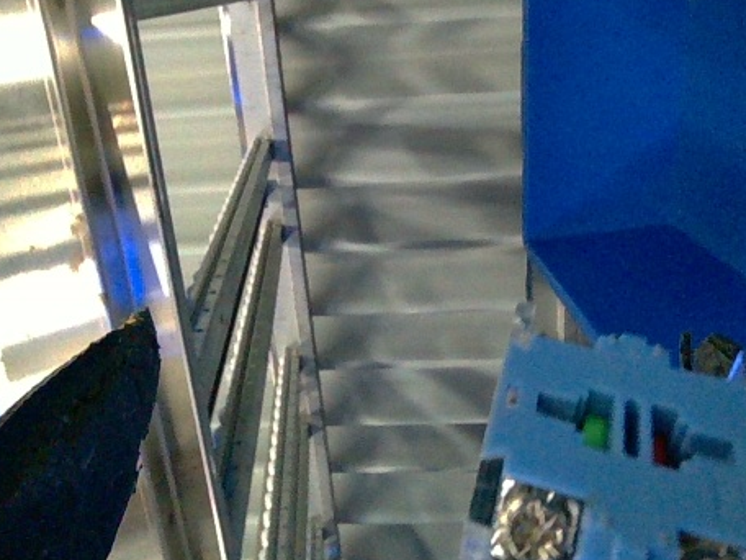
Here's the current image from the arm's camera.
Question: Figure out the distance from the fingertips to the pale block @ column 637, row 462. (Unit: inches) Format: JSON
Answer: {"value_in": 1.4}

